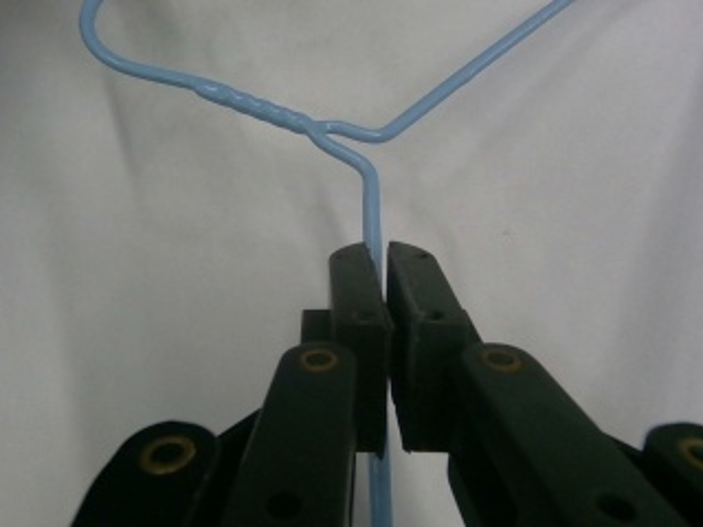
Prompt: camera to pixel (229, 91) distance pls
Answer in a sentence.
Response: In camera coordinates, pixel (229, 91) has a depth of 0.181 m.

Prompt: distance camera pixel (469, 183)
Answer in a sentence.
Response: Seen from the camera, pixel (469, 183) lies at a depth of 0.165 m.

Prompt: Along the viewing direction, how far away is pixel (576, 143)? Answer in a sentence.
Response: The z-distance from the camera to pixel (576, 143) is 0.168 m.

Prompt: what depth is pixel (620, 124) at
Answer in a sentence.
Response: Pixel (620, 124) appears at a camera distance of 0.170 m.

Prompt: From the camera, how far is pixel (139, 277)? Answer in a sentence.
Response: Pixel (139, 277) has a depth from the camera of 0.159 m.

Prompt: what depth is pixel (519, 104) at
Answer in a sentence.
Response: The camera is separated from pixel (519, 104) by 0.174 m.

Prompt: depth from camera for pixel (64, 337)
Answer in a sentence.
Response: From where the picture was taken, pixel (64, 337) is about 0.154 m away.

